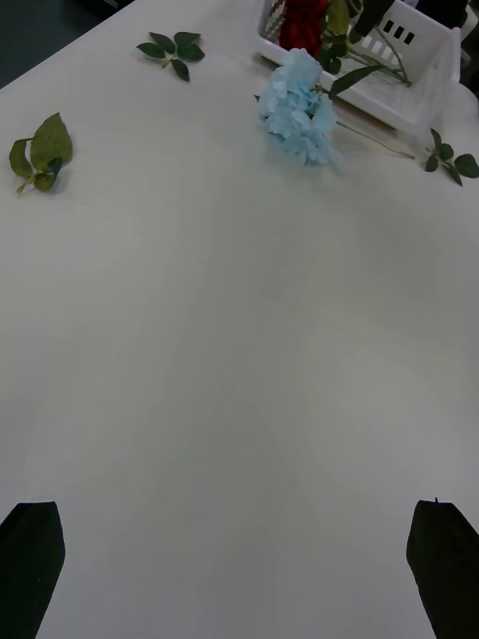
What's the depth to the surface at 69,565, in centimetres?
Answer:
approx. 28 cm
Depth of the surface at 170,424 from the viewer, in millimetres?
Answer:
approx. 349 mm
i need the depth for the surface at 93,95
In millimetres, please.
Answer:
approx. 528 mm
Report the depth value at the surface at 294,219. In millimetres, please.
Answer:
approx. 532 mm
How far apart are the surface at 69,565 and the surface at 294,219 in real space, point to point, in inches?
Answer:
approx. 18 in
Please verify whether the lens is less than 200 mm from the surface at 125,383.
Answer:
no
